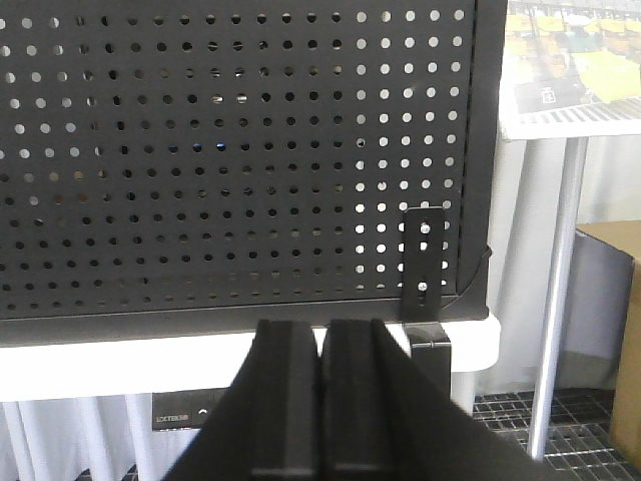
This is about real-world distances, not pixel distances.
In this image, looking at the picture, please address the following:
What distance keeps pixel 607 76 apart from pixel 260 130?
411mm

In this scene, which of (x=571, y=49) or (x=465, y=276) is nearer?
(x=465, y=276)

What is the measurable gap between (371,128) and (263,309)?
0.157 meters

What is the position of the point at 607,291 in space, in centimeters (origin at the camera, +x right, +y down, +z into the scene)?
(76.3, 17.7, 132.8)

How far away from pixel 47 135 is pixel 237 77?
0.133 meters

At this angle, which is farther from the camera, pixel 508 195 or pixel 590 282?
pixel 590 282

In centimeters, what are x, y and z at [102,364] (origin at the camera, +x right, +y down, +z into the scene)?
(-15.8, 10.2, 36.6)

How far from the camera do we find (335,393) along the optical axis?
0.278 ft

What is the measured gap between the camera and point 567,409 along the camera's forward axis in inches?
50.83

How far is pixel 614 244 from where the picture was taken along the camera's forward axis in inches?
43.79

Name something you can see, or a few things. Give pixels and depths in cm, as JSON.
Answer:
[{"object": "black bracket", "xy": [425, 267], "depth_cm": 37.1}]

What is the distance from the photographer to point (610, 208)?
124.7 centimetres

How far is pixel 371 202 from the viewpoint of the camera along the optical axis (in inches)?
14.13

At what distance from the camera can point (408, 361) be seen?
93mm

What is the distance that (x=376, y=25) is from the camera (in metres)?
0.324

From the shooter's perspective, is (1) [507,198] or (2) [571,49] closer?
(2) [571,49]

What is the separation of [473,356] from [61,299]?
30.7 cm

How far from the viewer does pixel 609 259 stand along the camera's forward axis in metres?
1.285
